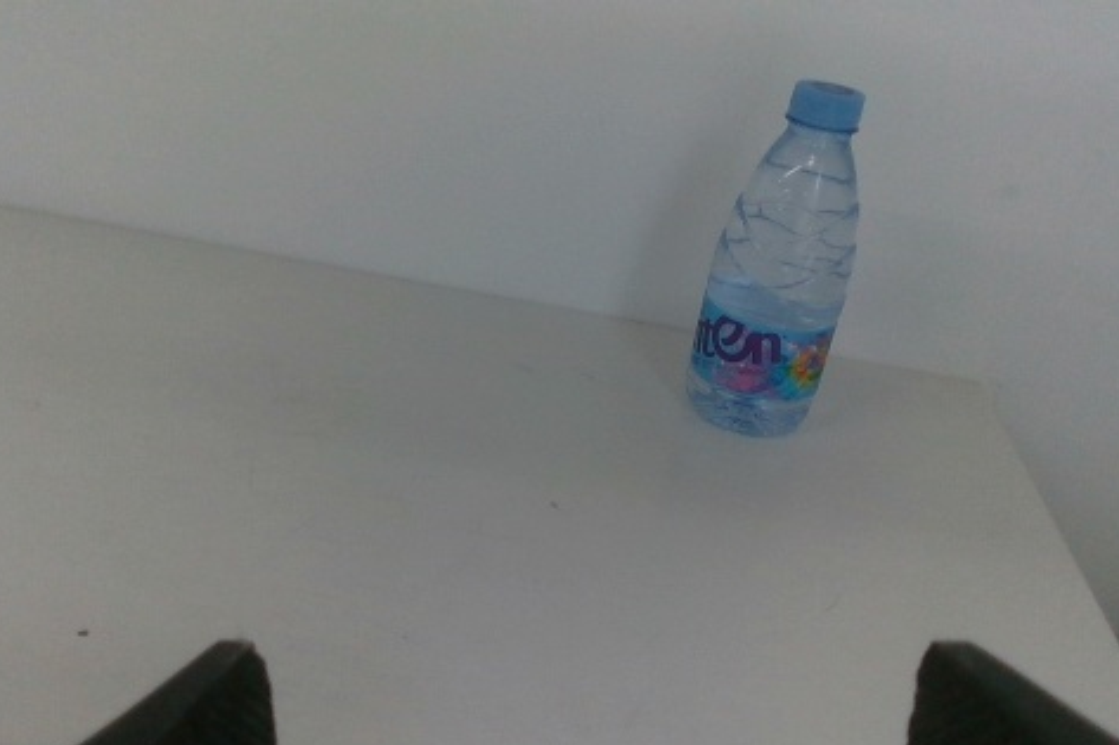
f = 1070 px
Check whether the width of the bottle is under 0.12 meters. Answer in JSON.
Answer: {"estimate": true}
How long does the bottle measure from end to end? Use m. Answer in JSON.
Answer: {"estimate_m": 0.168}
Say the depth of the bottle. Use m. Answer in JSON.
Answer: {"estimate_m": 0.498}
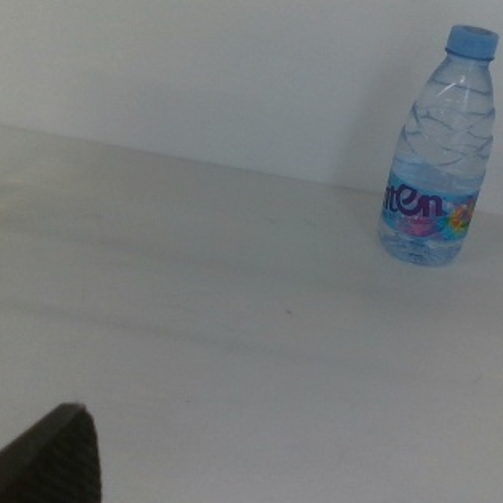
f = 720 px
Say the depth of the bottle at pixel [442, 151]. Use m. Answer in JSON.
Answer: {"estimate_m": 0.498}
